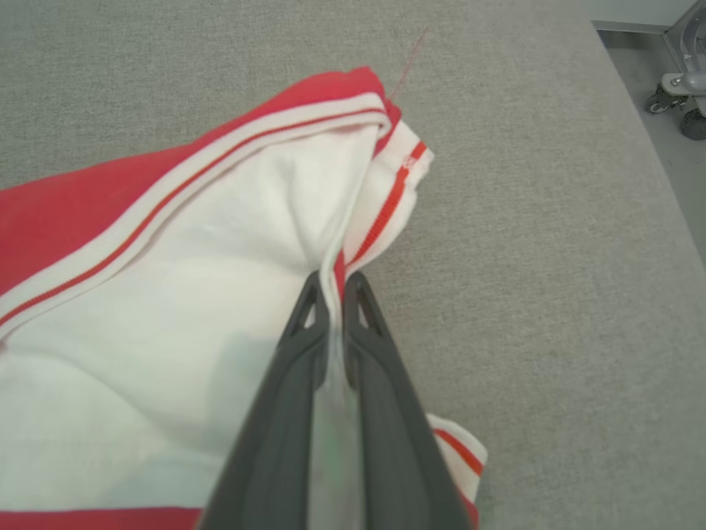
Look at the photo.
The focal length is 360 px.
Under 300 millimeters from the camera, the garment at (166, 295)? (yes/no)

Yes

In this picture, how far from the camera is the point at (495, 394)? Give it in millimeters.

167 millimeters

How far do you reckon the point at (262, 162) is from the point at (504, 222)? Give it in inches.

5.0 inches

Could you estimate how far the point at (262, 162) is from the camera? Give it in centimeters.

13.5 centimeters

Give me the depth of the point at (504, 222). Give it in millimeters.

190 millimeters

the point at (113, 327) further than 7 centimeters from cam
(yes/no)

Yes

